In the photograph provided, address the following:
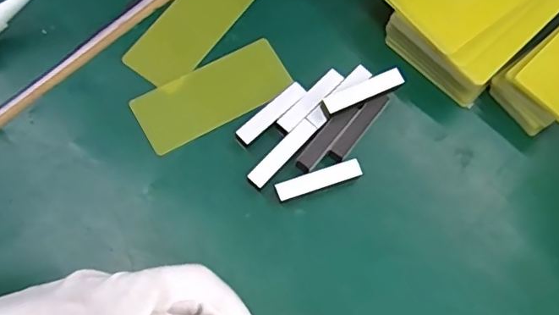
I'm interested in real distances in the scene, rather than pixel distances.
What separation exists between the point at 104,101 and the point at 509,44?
0.248 metres

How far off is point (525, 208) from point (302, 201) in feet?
0.441

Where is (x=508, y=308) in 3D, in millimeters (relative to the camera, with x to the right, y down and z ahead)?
(128, 85, 293)

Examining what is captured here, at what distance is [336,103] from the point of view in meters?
0.312

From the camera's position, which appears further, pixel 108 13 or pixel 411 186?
pixel 108 13

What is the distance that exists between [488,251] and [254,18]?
0.208m

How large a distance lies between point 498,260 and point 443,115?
0.315 ft

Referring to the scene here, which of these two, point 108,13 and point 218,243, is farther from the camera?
point 108,13

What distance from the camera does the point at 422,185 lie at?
12.56 inches

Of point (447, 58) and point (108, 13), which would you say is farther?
point (108, 13)

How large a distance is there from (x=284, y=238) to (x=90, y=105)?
0.478 feet

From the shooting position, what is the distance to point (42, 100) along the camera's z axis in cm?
32.2

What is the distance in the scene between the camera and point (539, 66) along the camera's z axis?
0.321 metres

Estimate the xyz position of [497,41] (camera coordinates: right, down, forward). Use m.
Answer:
(0.129, -0.068, 0.325)

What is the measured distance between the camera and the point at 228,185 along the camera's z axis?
0.307m

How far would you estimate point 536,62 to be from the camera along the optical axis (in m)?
0.323

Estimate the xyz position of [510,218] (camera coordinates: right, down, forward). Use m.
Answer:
(0.137, 0.037, 0.316)

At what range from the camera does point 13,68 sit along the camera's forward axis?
1.125ft

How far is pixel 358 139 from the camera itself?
31.9 cm

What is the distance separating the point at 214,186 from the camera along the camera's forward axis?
0.307m

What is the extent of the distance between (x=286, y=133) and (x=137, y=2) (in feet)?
0.448
